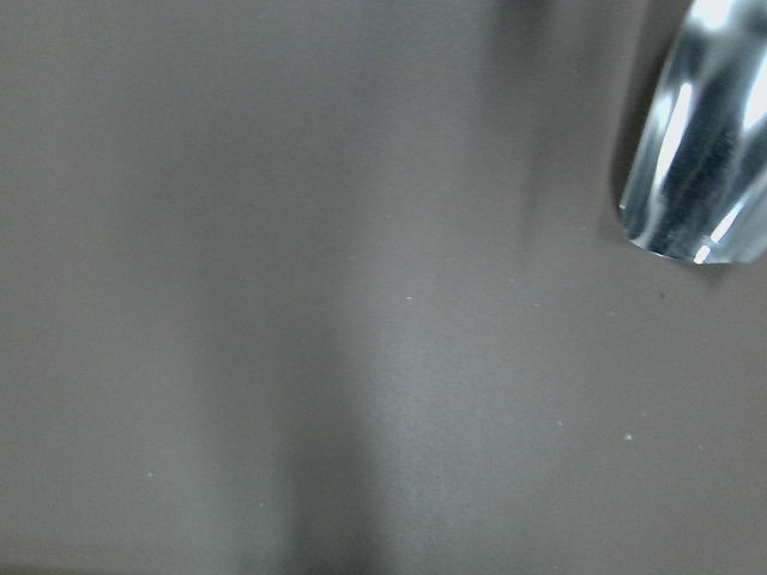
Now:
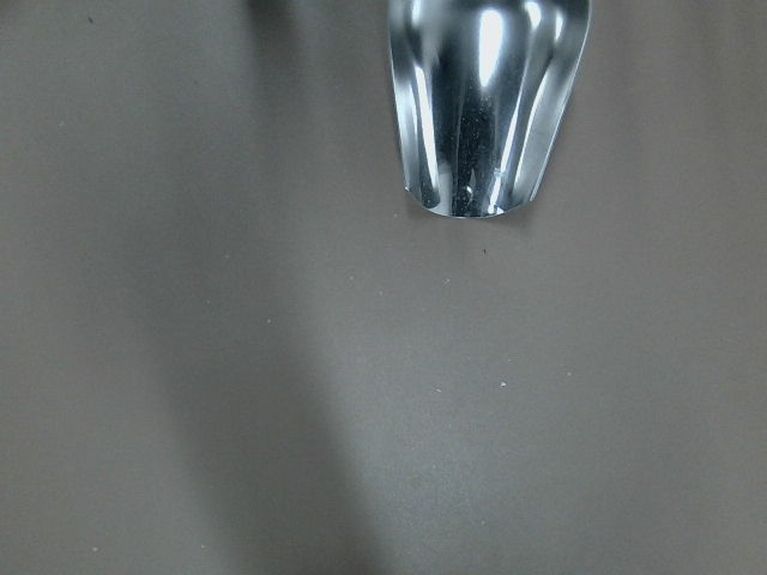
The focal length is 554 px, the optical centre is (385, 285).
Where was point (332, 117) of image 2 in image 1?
[558, 103]
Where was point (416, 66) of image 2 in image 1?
[685, 79]
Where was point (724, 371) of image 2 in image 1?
out of view
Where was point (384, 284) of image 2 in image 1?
[545, 296]
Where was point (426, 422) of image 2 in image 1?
[535, 448]
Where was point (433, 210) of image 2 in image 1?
[633, 238]
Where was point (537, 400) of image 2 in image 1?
[656, 463]
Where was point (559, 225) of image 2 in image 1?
[749, 294]
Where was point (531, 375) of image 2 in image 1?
[660, 436]
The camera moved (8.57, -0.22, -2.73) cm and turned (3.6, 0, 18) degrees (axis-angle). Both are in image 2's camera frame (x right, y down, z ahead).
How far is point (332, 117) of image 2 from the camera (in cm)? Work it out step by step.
Match in image 1: (558, 103)
Lens distortion: small
Without the rotation = (558, 103) rotated by (-3.6, 0, -18) degrees = (496, 97)
Disparity in x = 496 - 332 = 164 px
Pixels from centre = 496 - 385 = 111 px
Depth = (focal length * move right - pixels from centre * move ahead) / disparity = (554 * 8.57 - 111 * (-2.73)) / 164 = (4747.78 - (-303.03)) / 164 = 5050.81 / 164 = 30.8 cm
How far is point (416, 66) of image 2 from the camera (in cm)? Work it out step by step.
Match in image 1: (685, 79)
Lens distortion: small
Without the rotation = (685, 79) rotated by (-3.6, 0, -18) degrees = (606, 38)
Disparity in x = 606 - 416 = 190 px
Pixels from centre = 606 - 385 = 221 px
Depth = (focal length * move right - pixels from centre * move ahead) / disparity = (554 * 8.57 - 221 * (-2.73)) / 190 = (4747.78 - (-603.33)) / 190 = 5351.11 / 190 = 28.2 cm
